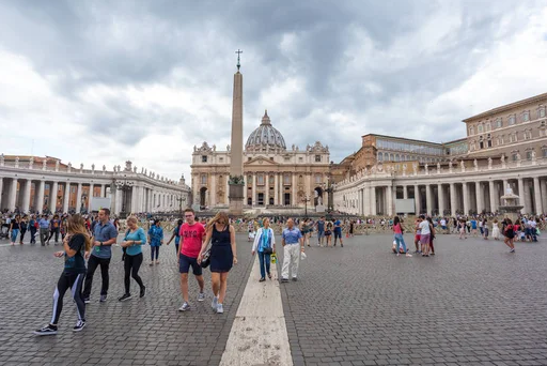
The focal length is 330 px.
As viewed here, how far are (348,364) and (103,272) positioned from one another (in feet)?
14.1

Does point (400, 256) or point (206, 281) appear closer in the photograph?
point (206, 281)

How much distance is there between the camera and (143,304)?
5.48 metres

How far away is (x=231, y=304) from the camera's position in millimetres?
5599

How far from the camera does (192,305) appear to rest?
5519 mm

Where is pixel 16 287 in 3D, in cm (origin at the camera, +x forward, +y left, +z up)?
(642, 509, -207)

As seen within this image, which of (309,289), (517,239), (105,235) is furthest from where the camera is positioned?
(517,239)

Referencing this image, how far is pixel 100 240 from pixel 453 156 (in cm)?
7491

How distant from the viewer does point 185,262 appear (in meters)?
5.28

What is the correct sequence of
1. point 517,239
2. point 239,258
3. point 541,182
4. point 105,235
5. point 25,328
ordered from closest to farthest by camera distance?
point 25,328, point 105,235, point 239,258, point 517,239, point 541,182

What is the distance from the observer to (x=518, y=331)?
429cm

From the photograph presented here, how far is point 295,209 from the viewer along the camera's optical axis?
61682 millimetres

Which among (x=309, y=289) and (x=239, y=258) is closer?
(x=309, y=289)

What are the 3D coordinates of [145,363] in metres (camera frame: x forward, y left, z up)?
(3.32, 1.30, -1.82)

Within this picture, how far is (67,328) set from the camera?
170 inches

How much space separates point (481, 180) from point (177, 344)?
46748 millimetres

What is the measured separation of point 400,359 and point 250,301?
2.91 m

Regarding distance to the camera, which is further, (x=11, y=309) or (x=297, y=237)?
(x=297, y=237)

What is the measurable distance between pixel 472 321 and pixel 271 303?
9.76 feet

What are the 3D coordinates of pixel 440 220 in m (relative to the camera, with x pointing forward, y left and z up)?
(28.35, -14.28, -3.25)

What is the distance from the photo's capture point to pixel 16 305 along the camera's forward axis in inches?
205

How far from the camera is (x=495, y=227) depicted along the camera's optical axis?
20.4 m

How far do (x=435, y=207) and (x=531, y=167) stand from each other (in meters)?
18.6
